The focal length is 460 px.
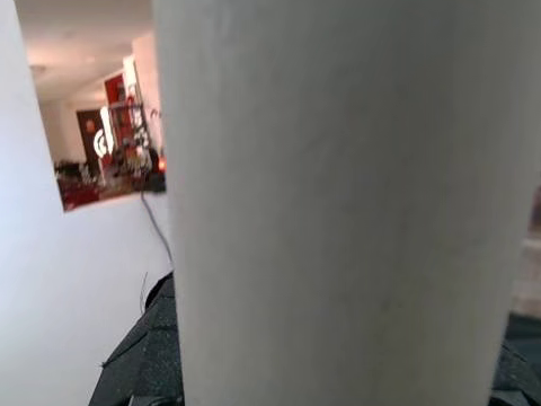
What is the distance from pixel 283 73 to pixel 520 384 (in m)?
0.057

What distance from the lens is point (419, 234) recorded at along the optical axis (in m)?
0.049

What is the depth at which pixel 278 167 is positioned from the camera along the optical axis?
0.048 meters

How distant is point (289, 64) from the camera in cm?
4.5

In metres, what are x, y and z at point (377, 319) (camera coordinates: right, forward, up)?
(0.012, 0.052, -0.013)

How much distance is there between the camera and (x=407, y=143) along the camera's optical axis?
4.6 cm

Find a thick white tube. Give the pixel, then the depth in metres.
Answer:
(371, 208), 0.048 metres

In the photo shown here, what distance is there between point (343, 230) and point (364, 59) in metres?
0.017

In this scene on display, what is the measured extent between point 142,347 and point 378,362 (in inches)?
1.43

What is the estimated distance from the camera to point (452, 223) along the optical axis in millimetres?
50

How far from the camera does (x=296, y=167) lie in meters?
0.047

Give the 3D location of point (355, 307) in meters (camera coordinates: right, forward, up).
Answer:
(0.009, 0.051, -0.012)

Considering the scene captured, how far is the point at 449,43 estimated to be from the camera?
44 millimetres

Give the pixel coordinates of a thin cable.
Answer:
[160, 234]

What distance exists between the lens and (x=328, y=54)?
0.145 feet

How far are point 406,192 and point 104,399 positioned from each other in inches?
1.92
